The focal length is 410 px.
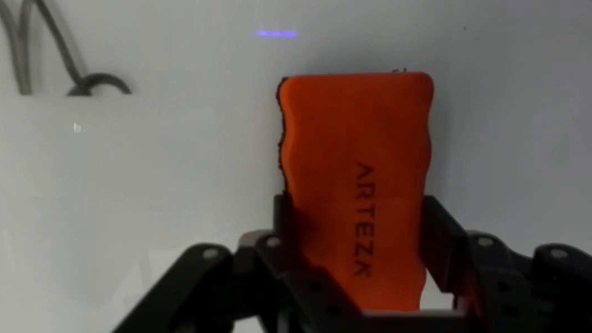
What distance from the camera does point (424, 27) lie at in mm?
184

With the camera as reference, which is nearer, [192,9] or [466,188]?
[192,9]

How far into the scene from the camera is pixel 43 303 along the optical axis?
14.4 cm

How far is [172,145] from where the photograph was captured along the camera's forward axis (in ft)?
0.480

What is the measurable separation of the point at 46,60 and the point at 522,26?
0.207 meters

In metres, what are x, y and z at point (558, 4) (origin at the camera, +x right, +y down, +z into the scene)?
(0.128, -0.079, 0.208)

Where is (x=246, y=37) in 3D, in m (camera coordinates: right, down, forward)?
(-0.018, -0.047, 0.149)

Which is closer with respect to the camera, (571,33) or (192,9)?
(192,9)

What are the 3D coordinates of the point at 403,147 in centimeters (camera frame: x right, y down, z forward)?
(3.8, -0.7, 14.9)

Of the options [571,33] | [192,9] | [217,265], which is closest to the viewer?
[217,265]

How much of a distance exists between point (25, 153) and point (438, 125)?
0.170 metres

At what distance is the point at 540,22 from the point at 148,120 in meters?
0.191

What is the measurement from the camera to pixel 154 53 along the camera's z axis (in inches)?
5.44

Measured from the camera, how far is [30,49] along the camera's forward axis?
0.408ft

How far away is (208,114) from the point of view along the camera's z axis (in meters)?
0.149

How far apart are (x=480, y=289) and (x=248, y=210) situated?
91 millimetres

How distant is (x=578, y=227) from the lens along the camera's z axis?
256 mm

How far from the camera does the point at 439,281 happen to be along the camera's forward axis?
142 millimetres

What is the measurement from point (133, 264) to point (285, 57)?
9.8cm

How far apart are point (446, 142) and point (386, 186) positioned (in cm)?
6.8

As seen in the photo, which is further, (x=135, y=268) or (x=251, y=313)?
(x=135, y=268)

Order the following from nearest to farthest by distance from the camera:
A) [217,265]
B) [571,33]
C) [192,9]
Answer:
[217,265] → [192,9] → [571,33]

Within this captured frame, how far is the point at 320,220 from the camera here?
0.496ft
